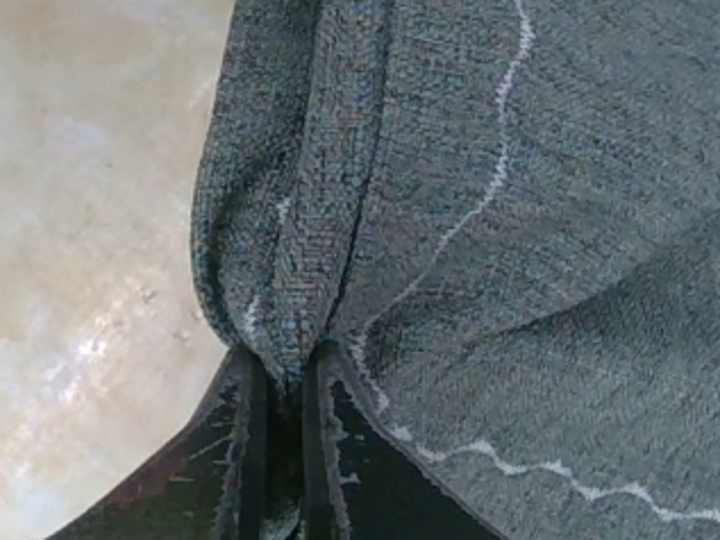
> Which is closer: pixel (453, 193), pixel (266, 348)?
pixel (266, 348)
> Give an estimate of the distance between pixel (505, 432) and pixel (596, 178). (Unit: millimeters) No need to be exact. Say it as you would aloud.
fifty-nine millimetres
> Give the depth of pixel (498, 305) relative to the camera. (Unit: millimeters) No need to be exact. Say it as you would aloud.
two hundred eleven millimetres
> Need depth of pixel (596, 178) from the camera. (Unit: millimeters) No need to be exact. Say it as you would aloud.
two hundred ten millimetres
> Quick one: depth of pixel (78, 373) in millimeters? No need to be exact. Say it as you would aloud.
two hundred twenty-nine millimetres
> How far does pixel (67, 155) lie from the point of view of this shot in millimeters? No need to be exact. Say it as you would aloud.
two hundred twenty-three millimetres
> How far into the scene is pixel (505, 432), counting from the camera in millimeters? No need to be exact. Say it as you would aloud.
two hundred nineteen millimetres
